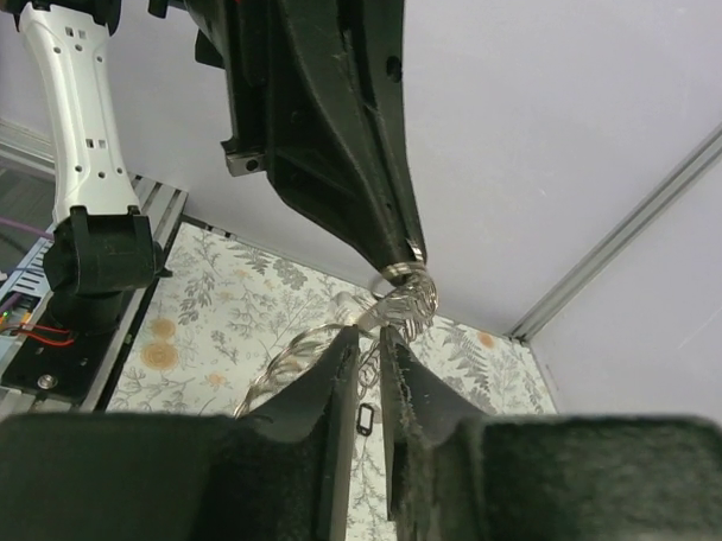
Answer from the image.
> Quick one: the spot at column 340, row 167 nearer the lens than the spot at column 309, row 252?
Yes
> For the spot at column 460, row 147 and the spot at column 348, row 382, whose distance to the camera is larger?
The spot at column 460, row 147
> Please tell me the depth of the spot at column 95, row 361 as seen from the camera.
476 mm
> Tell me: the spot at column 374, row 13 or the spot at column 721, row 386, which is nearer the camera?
The spot at column 374, row 13
